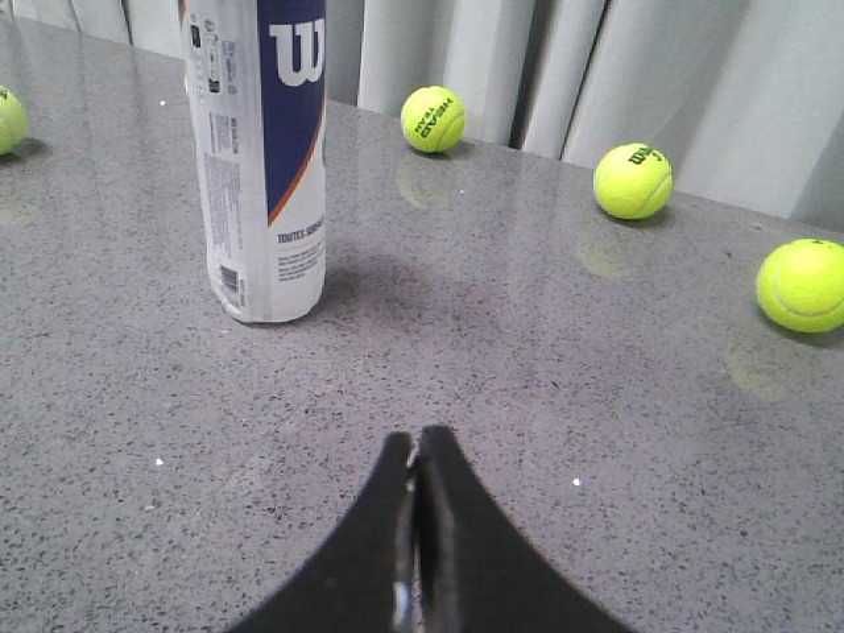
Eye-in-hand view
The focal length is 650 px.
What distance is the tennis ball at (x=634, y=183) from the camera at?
56.4 centimetres.

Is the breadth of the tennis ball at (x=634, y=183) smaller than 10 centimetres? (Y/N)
Y.

